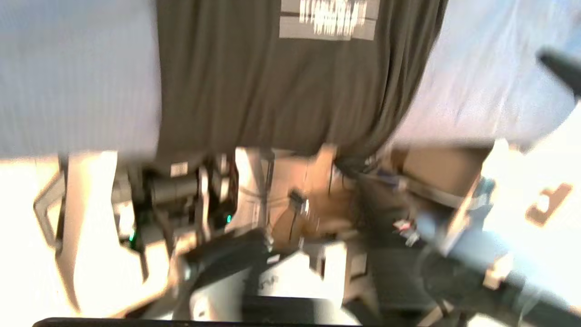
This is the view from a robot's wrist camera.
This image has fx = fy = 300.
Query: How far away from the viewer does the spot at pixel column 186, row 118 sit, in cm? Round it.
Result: 32
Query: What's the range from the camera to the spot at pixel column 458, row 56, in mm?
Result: 555
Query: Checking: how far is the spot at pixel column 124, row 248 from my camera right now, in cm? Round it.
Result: 75
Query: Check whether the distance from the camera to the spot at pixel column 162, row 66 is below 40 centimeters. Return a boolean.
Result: True
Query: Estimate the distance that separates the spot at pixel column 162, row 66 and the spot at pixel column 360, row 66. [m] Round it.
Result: 0.26
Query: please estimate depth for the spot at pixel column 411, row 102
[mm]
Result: 534
